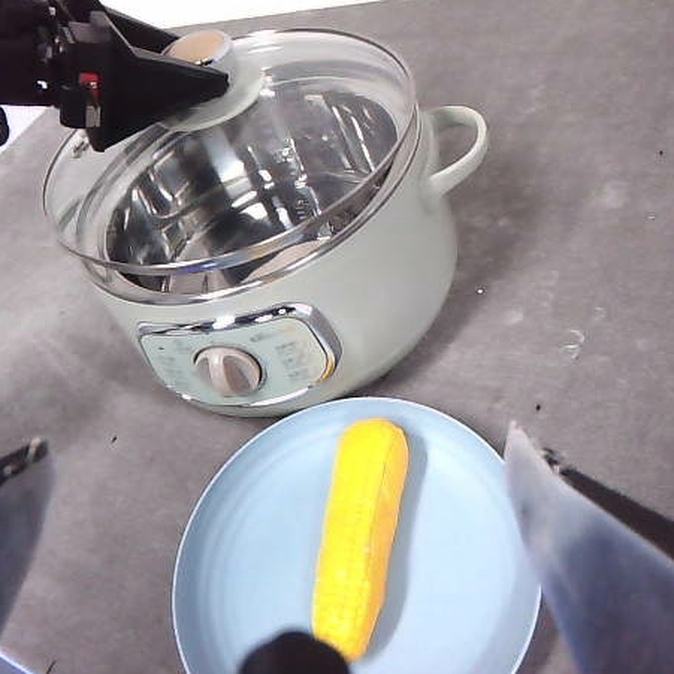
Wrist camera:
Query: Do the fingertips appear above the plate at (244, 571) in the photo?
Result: yes
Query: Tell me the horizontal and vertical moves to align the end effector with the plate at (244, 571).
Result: left 23 mm; down 203 mm
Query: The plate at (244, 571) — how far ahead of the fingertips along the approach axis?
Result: 200 mm
